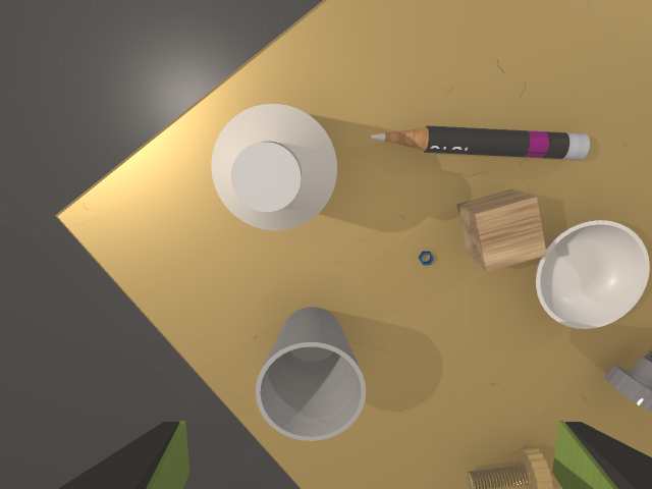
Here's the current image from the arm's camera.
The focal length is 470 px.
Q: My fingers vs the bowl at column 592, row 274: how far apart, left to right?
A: 19.0 cm to the right
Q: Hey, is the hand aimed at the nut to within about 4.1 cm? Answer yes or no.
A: no
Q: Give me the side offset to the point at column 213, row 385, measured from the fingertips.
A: 10.3 cm to the left
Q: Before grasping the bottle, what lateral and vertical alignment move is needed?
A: 3.4 cm to the left, 5.9 cm up
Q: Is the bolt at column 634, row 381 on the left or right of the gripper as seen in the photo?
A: right
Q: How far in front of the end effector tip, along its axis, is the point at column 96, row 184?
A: about 23.9 cm
